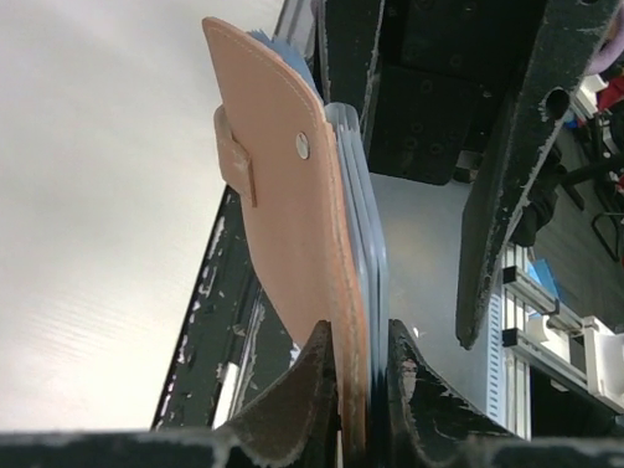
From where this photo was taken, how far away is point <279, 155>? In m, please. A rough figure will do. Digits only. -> 0.15
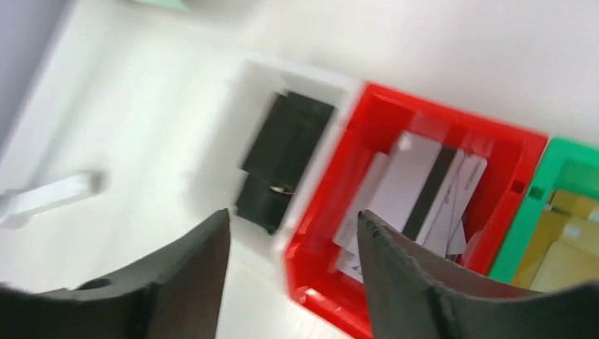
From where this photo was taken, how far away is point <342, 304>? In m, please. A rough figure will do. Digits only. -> 0.27
